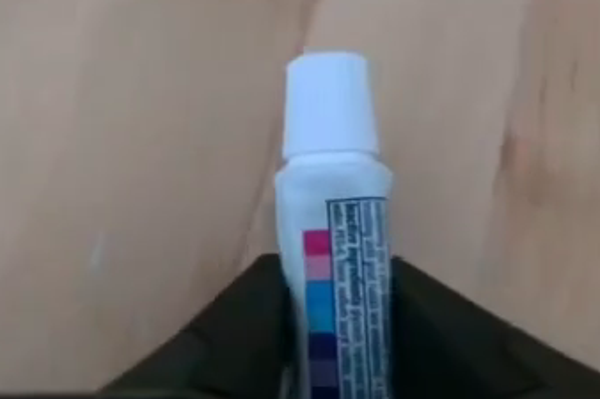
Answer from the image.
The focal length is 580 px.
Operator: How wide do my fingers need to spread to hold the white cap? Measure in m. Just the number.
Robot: 0.014
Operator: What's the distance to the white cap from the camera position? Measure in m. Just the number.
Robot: 0.090
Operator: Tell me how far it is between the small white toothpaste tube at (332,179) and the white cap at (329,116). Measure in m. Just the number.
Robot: 0.010
